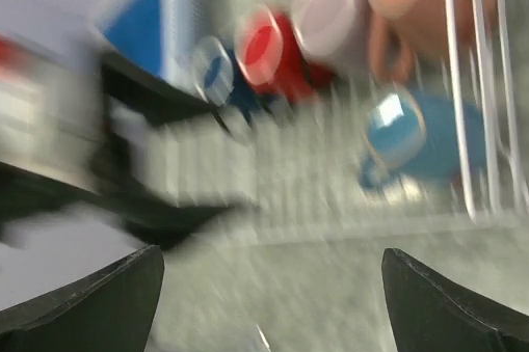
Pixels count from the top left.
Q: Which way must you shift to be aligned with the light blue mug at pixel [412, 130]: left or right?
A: right
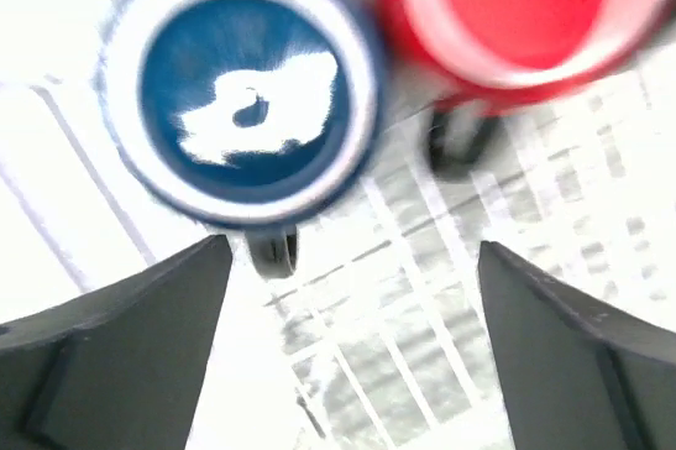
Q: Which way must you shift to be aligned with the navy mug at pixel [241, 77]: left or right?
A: left
